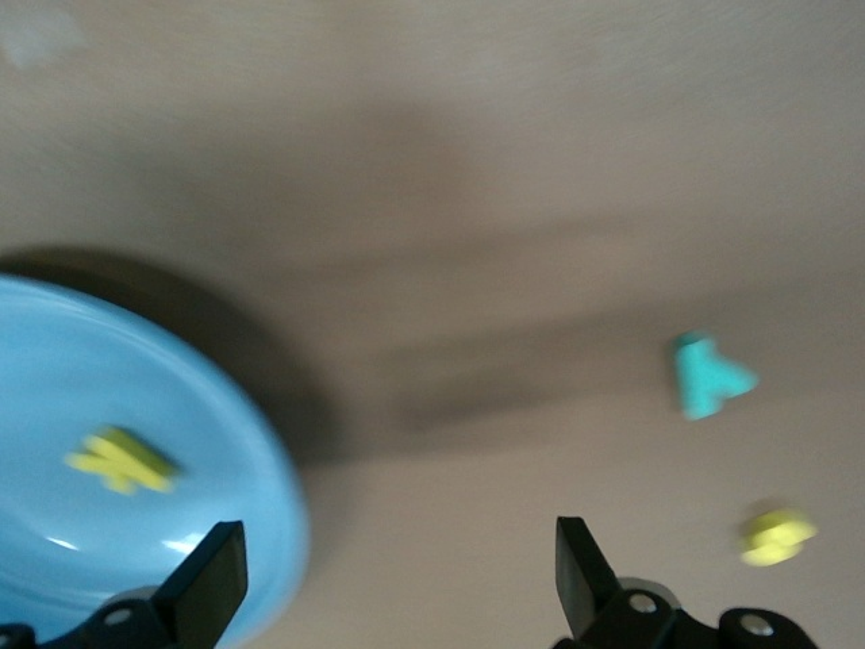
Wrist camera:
The Euclidean distance from the gripper fingertips to the blue plate located at (203, 406) is 9.3 centimeters.
